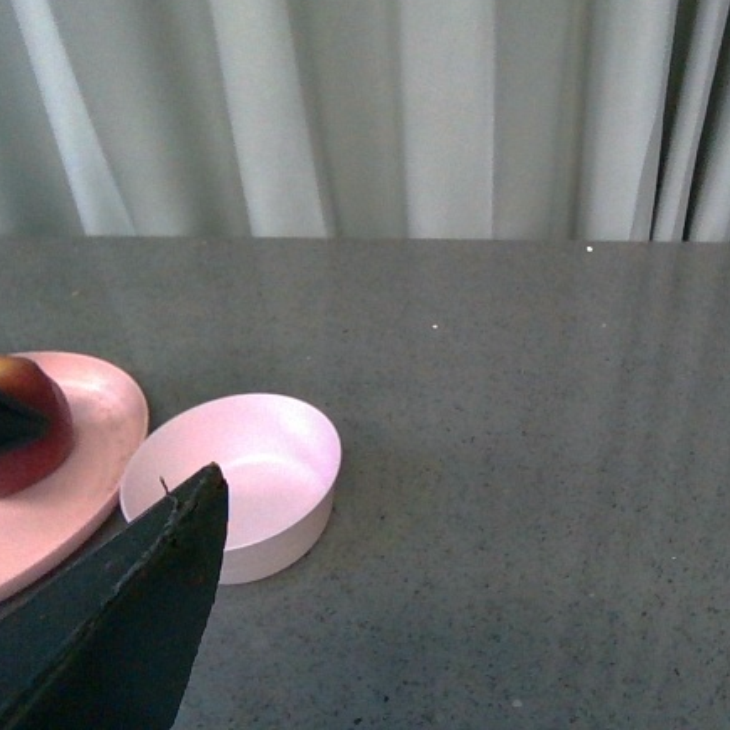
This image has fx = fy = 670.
Test item: indicate whether the bowl at (274, 445) is located left or right of the gripper. left
Which way to the apple at (9, 470) from the tool tip, left or right? left
what's the forward distance to the bowl at (274, 445) from the fingertips along the tool axis
(in meters) Leave out the unit. 0.259
In the approach direction, what's the distance between the fingertips and the apple at (9, 470) in meters? Leave out the unit. 0.227
